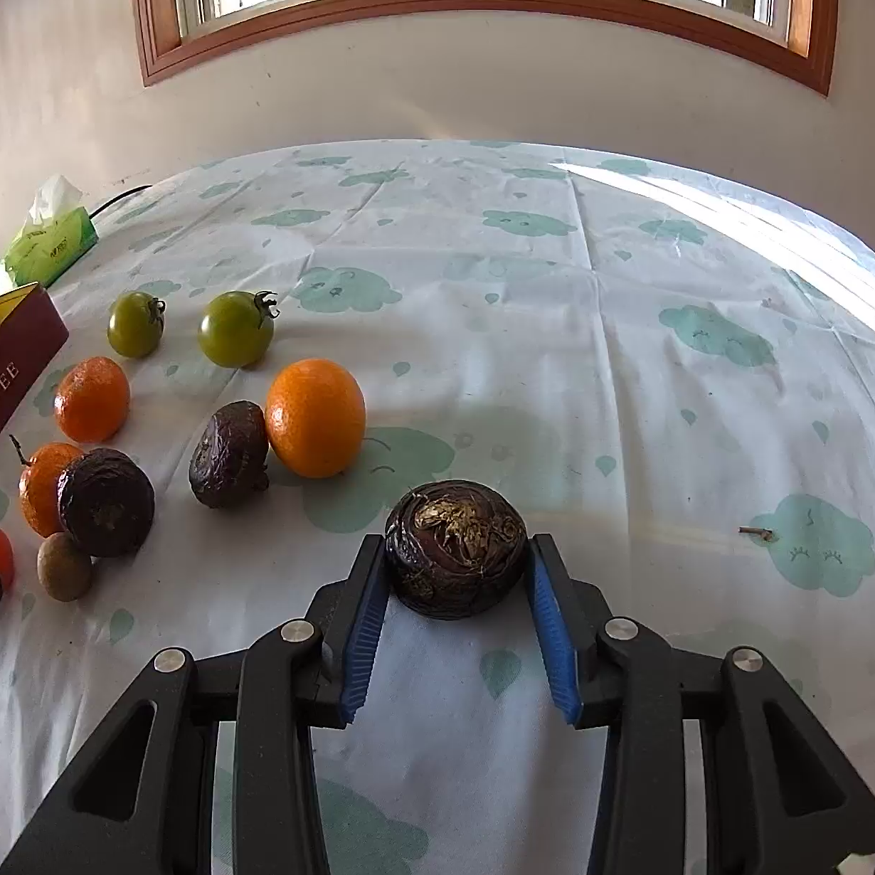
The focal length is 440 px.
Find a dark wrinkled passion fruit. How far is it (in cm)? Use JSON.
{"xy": [456, 548], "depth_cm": 10.5}
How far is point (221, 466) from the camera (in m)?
0.125
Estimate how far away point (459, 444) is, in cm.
15.7
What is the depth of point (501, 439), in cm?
15.8
